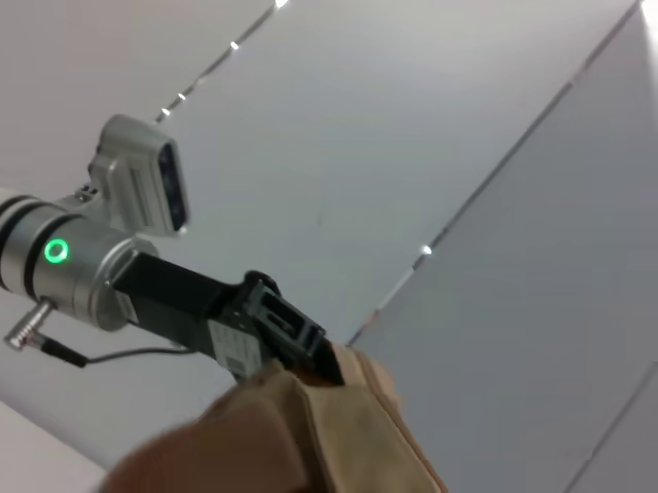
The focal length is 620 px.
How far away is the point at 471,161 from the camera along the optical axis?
1.009 metres

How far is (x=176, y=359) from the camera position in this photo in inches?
34.79

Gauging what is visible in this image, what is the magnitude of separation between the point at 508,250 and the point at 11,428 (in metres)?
0.672

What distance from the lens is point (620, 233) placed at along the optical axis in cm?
79.3

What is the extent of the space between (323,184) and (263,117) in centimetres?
13.2

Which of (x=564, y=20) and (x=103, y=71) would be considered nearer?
(x=103, y=71)

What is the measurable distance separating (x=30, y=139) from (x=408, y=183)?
1.738ft

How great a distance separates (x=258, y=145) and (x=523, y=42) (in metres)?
0.448

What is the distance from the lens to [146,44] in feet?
2.570

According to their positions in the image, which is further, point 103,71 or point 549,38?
point 549,38

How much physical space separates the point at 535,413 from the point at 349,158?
0.439 meters

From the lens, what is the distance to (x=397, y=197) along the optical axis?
0.975m

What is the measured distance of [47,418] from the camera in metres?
0.821

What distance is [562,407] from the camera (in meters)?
0.702

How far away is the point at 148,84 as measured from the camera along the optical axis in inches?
31.24

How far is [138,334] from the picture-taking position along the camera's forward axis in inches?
33.60

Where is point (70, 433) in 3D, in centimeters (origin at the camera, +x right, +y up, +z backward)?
(-35.4, -24.8, -83.7)

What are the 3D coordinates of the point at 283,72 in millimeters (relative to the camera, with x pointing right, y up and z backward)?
(-73, 243, -861)

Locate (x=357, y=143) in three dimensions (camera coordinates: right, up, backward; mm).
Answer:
(32, 157, -928)

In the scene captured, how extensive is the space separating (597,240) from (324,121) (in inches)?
15.95
